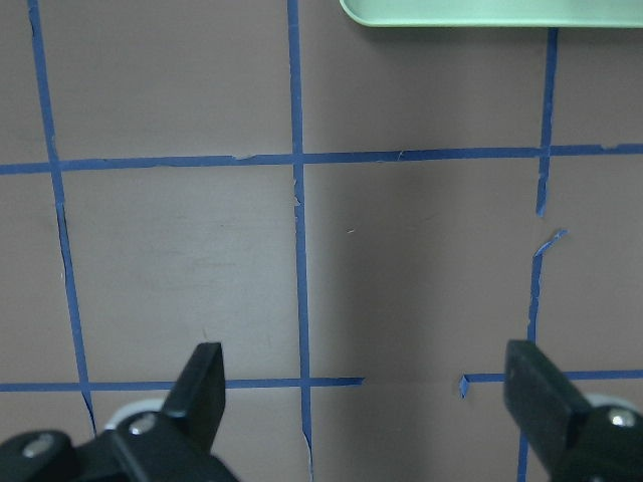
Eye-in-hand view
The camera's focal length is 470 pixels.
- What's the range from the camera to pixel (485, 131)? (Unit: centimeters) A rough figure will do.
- 45 centimeters
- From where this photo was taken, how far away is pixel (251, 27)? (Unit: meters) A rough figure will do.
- 0.43 meters
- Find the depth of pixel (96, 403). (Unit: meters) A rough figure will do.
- 0.51 meters
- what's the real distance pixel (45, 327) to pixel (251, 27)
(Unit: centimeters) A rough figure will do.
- 37 centimeters
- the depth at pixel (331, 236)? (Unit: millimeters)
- 469 millimeters
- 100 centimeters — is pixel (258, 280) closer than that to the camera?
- yes
